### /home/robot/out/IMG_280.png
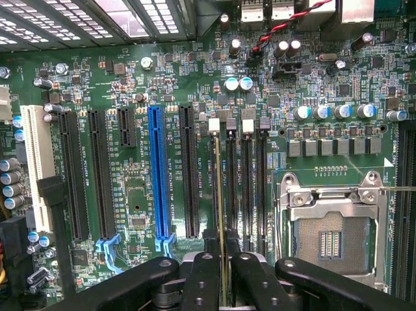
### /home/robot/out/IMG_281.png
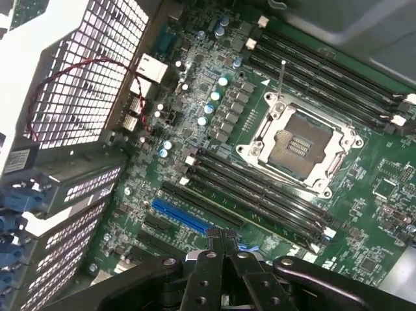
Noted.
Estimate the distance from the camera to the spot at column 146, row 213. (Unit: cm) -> 27.3 cm.
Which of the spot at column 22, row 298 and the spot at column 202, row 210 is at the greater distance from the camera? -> The spot at column 202, row 210.
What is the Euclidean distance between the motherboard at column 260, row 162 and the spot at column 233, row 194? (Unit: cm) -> 4.1 cm.
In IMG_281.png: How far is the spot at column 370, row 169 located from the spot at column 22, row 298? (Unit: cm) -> 31.3 cm.
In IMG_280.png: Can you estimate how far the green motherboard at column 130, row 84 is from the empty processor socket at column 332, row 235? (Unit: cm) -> 17.6 cm.
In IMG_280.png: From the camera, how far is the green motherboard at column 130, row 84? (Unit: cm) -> 17.5 cm.
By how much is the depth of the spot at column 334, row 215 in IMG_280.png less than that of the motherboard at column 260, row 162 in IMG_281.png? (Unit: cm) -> 7.4 cm.
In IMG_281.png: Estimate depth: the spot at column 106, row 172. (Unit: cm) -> 22.3 cm.
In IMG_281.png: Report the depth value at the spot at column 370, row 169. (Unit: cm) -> 24.5 cm.
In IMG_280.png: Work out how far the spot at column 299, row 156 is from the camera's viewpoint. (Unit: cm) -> 17.5 cm.
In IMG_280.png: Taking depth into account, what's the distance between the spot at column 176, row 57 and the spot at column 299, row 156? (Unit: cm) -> 10.8 cm.
